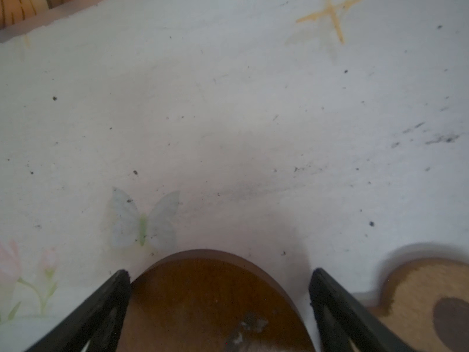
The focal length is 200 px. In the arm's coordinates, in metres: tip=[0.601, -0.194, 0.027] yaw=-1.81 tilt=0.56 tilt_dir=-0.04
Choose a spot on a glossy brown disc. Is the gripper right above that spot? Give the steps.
Glossy brown disc: at (212, 304)
Going straight down, the gripper lands at: (219, 284)
Gap right in the picture ≈ -0.004 m
Gap up in the picture ≈ -0.007 m
Picture right, in the arm's axes = (cos(yaw), sin(yaw)) = (cos(-1.81), sin(-1.81)) = (-0.237, -0.972)
Picture up, in the arm's axes = (-sin(yaw), cos(yaw)) = (0.972, -0.237)
Move = gap right · picture right + gap up · picture up = -0.004 · (-0.237, -0.972) + (-0.007) · (0.972, -0.237) = (-0.006, 0.006) m
Target = tip + move = (0.601, -0.194) + (-0.006, 0.006) = (0.595, -0.188) m
Distance to move = √((-0.006)² + 0.006²) = 0.008 m
Lined up (within 0.02 m)? 0.008 < 0.02, so yes
